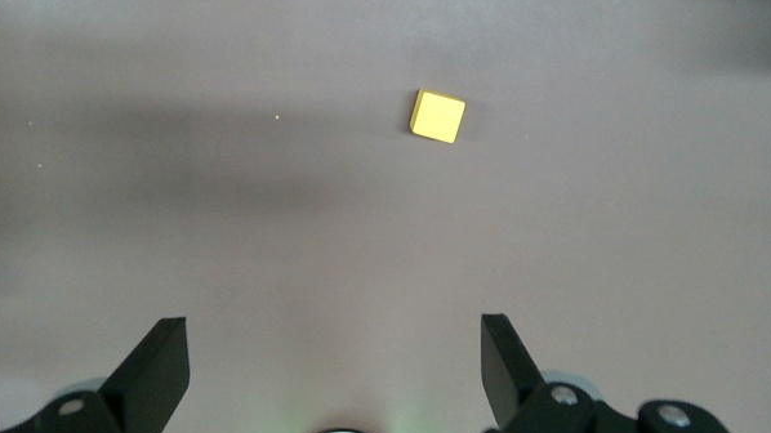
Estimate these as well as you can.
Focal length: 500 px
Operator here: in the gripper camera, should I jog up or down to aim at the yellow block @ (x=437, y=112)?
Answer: up
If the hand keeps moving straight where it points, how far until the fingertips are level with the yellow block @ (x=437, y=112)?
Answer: around 0.421 m
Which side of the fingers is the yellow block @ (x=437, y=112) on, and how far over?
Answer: 0.095 m to the right
